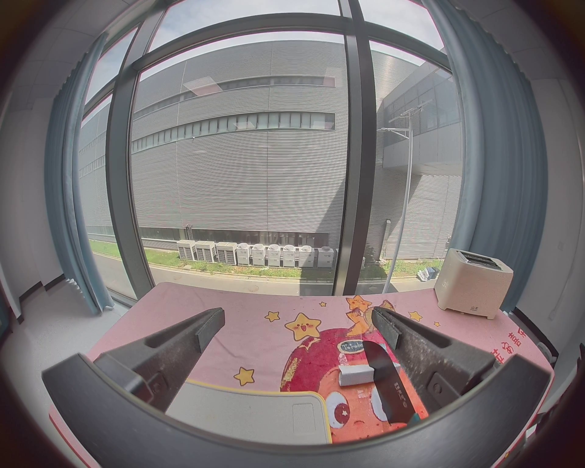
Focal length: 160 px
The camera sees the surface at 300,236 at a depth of 81.2 cm.
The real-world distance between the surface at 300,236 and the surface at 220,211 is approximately 44.5 cm.
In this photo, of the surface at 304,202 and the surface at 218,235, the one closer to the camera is the surface at 304,202.
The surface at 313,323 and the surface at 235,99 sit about 97.1 cm from each other.
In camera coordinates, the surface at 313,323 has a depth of 34.7 cm.
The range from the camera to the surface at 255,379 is 22.4 cm.
